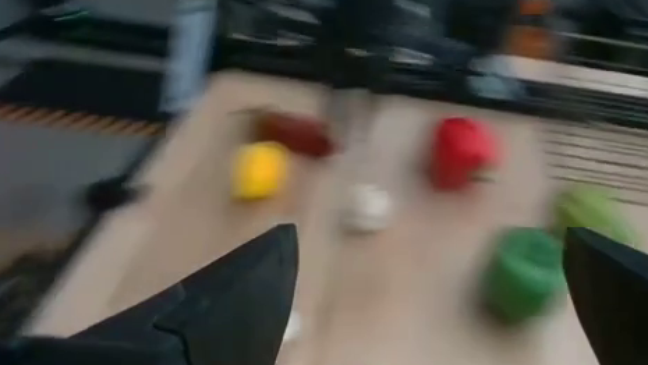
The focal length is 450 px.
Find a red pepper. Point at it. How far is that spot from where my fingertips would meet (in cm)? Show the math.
Where the fingertips would meet: pixel (436, 245), depth ~ 10.9 cm
Red pepper: pixel (464, 142), depth ~ 49.9 cm
Ahead = object depth - fingertip depth = 49.9 - 10.9 = 39.0 cm
Right of the fingertips ~ 6.9 cm
Down from the fingertips ~ -4.6 cm
Total distance = sqrt(ahead**2 + right**2 + down**2) = sqrt(39.0**2 + 6.9**2 + (-4.6)**2) = 39.9 cm
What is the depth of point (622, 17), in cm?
205.8
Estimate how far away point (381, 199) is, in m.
0.499
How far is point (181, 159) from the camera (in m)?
0.514
